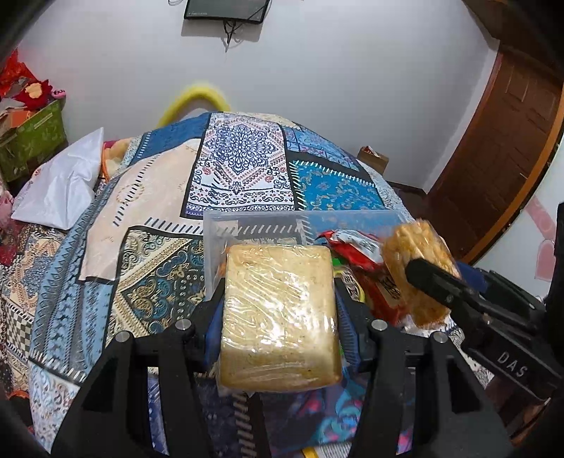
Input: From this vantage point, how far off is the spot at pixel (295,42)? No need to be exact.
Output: 85 cm
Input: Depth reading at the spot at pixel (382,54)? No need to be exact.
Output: 92 cm
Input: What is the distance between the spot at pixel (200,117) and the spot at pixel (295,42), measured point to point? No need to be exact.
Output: 87 cm
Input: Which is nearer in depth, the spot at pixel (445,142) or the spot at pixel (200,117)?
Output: The spot at pixel (200,117)
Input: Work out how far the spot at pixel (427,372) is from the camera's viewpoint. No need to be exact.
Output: 5 cm
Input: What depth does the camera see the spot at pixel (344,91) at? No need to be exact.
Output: 111 cm
